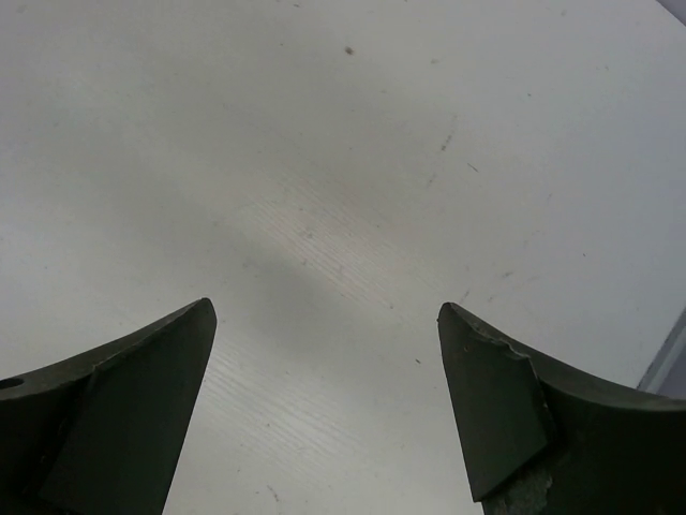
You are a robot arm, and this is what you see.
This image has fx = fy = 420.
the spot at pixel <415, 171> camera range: 356 mm
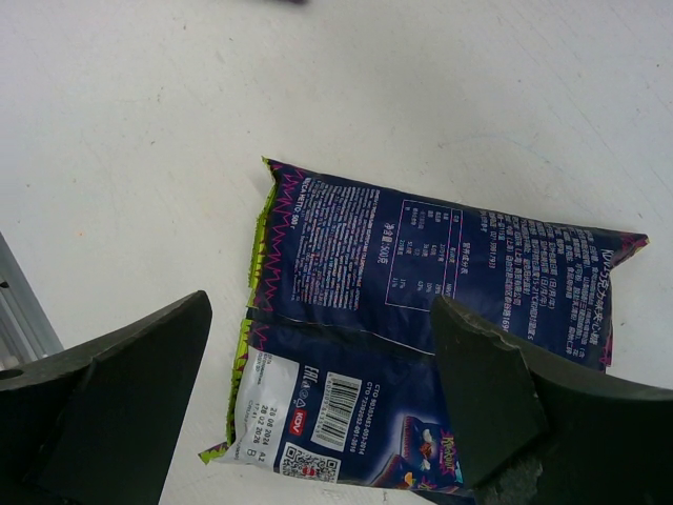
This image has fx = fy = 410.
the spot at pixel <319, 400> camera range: 219 mm
